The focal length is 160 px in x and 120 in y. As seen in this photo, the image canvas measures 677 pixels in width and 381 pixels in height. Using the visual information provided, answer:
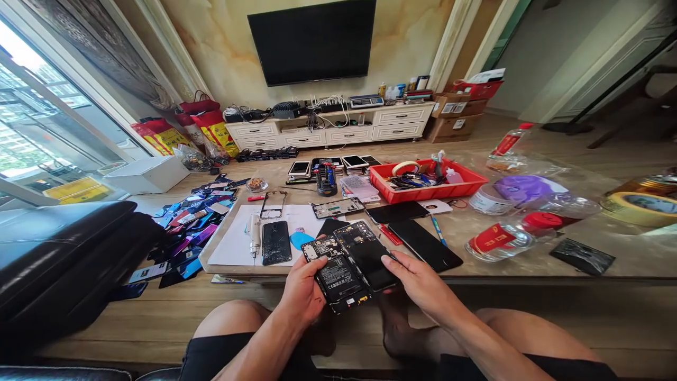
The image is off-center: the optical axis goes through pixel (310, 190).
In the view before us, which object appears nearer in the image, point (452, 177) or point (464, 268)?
point (464, 268)

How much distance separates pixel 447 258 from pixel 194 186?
201.2 centimetres

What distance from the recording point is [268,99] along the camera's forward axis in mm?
1712

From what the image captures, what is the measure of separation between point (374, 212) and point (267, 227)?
42.3cm

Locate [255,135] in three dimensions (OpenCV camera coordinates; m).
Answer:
(-0.593, -0.777, 1.765)

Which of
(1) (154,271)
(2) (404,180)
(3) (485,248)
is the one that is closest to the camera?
(3) (485,248)

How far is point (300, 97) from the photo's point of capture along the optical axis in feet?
5.758

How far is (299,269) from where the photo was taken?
0.941ft

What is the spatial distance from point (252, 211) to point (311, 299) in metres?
0.404

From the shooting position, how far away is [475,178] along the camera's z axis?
0.524m

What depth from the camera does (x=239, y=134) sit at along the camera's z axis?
178.9 cm

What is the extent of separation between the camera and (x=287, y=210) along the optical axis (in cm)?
56.9

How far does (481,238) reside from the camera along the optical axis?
1.164 feet

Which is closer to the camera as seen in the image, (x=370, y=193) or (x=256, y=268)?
(x=256, y=268)

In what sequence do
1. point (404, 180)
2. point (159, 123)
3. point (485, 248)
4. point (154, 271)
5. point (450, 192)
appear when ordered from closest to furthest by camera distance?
1. point (485, 248)
2. point (450, 192)
3. point (404, 180)
4. point (154, 271)
5. point (159, 123)

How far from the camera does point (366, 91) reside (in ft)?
5.355

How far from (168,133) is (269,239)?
6.538 ft

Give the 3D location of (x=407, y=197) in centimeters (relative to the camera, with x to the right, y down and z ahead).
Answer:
(30.8, 2.9, 52.4)

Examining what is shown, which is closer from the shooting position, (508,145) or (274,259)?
(274,259)

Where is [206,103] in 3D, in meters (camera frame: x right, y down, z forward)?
(-1.022, -1.117, 1.603)

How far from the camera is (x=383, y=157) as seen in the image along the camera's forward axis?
846mm

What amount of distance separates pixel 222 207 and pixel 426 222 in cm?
113.9

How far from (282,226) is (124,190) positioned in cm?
202.4
